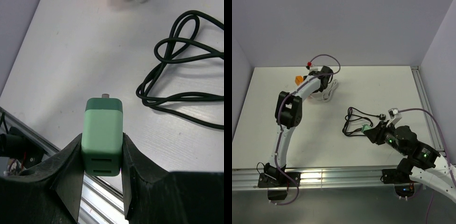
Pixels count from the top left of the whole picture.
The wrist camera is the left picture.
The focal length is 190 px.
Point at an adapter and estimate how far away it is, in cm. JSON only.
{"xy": [103, 130], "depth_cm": 12.1}
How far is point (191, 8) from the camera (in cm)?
35.2
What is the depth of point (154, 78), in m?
0.334
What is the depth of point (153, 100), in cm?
32.5
